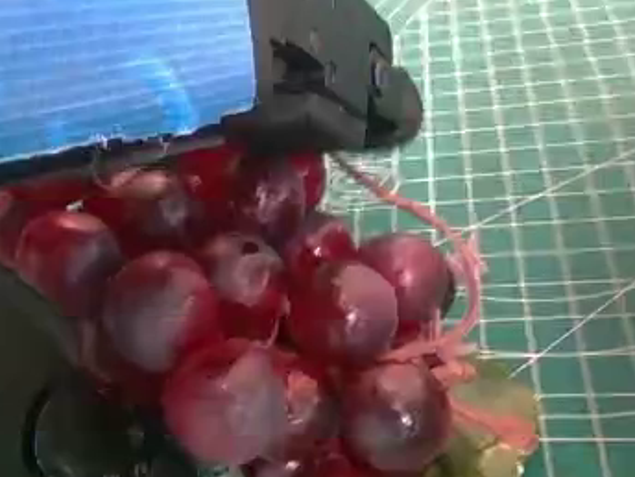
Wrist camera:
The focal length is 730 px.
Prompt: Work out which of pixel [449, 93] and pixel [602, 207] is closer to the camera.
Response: pixel [602, 207]

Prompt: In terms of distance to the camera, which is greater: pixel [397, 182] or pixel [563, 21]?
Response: pixel [563, 21]

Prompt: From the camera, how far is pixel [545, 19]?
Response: 25.9 cm

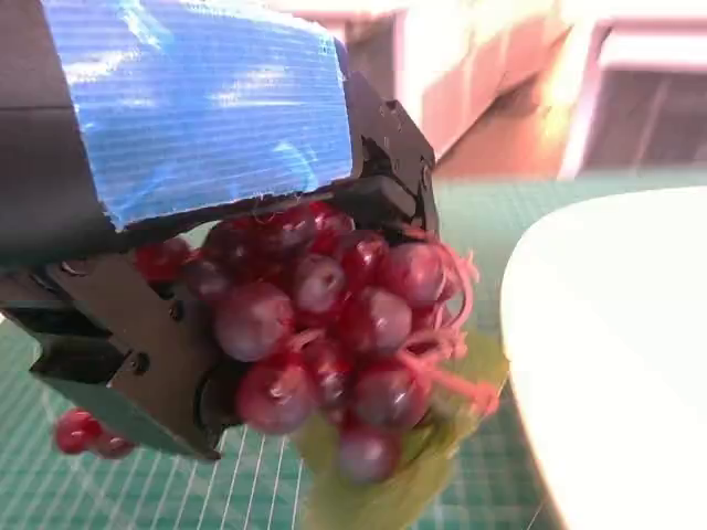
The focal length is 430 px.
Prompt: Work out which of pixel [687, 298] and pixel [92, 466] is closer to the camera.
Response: pixel [92, 466]

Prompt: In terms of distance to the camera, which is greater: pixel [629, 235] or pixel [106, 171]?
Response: pixel [629, 235]

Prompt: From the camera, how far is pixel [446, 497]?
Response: 17.8 cm

